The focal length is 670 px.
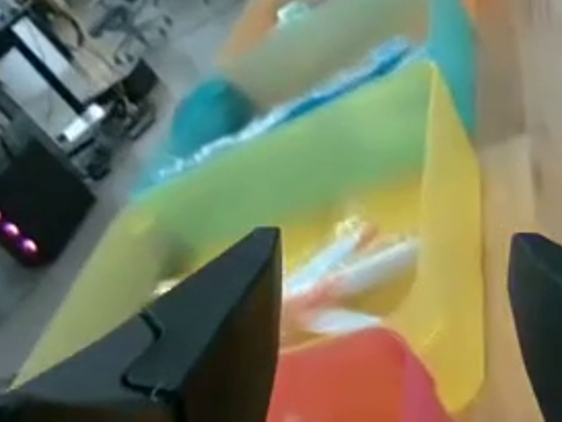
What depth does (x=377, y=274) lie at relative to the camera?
1.092 feet

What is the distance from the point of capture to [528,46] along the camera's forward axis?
0.433 meters

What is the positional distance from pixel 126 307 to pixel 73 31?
4.745m

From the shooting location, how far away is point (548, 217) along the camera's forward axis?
0.310m

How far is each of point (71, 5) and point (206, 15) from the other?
3.186ft

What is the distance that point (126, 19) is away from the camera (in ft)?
16.489

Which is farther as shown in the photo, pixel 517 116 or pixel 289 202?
pixel 289 202

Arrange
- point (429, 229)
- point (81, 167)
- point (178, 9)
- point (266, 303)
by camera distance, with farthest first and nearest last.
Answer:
point (178, 9)
point (81, 167)
point (429, 229)
point (266, 303)

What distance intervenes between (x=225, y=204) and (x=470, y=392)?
0.237m

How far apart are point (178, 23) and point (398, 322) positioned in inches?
204.68

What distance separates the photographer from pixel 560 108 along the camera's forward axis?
363 millimetres

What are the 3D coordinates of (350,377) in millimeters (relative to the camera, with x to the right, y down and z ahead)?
(25, 59, 241)

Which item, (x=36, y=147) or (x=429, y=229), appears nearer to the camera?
(x=429, y=229)

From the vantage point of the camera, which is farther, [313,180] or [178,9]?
[178,9]

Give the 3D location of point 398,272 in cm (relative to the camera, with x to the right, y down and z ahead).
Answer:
(6.1, 3.2, 34.4)

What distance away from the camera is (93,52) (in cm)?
477.3

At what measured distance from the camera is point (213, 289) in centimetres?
8.4

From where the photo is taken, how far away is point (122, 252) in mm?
468

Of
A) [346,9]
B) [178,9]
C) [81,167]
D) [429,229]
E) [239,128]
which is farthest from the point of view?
[178,9]

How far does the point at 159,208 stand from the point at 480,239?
236mm

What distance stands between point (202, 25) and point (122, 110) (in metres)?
0.915

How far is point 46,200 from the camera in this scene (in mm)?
3363

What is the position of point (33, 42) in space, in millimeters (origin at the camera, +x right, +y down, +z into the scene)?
(-1560, -1075, 4298)
